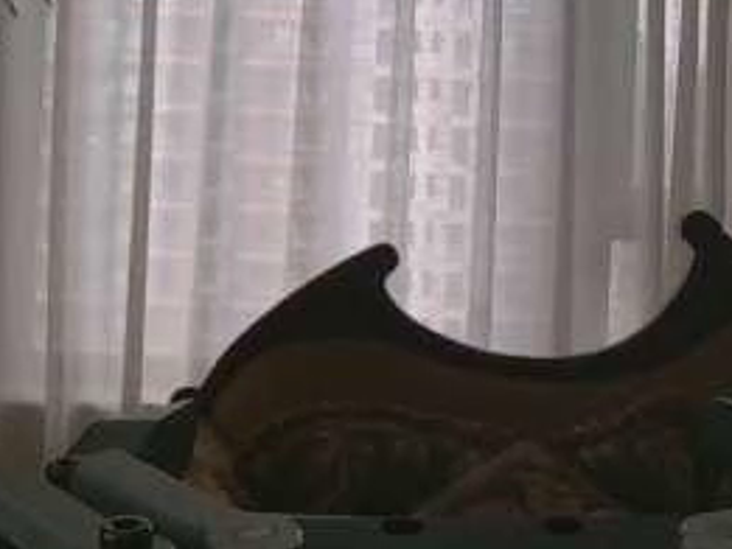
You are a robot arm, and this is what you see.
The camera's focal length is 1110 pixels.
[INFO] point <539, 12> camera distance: 7.9 ft
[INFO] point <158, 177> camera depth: 8.0 ft
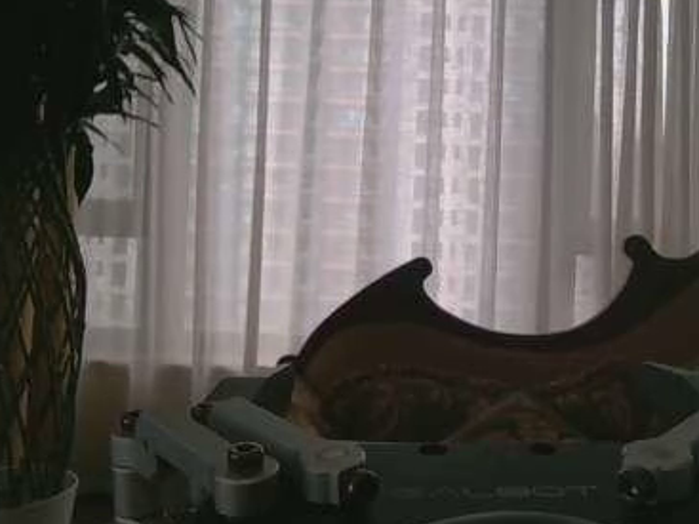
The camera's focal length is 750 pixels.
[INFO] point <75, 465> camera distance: 8.4 ft
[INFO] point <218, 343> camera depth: 8.2 ft
